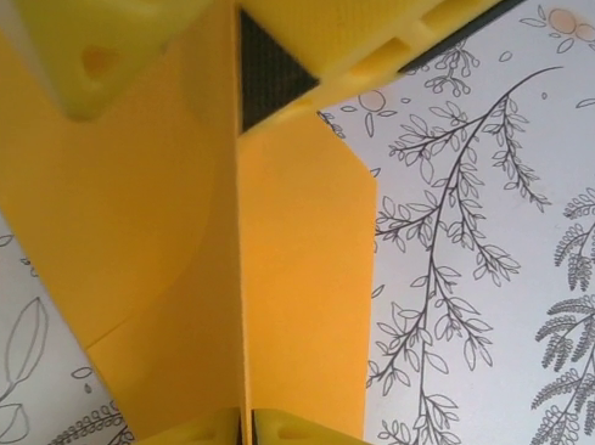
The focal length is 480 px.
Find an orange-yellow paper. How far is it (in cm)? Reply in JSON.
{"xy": [117, 203], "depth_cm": 12.6}
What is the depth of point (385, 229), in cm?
13.7
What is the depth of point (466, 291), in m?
0.13
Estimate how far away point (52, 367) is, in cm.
11.1
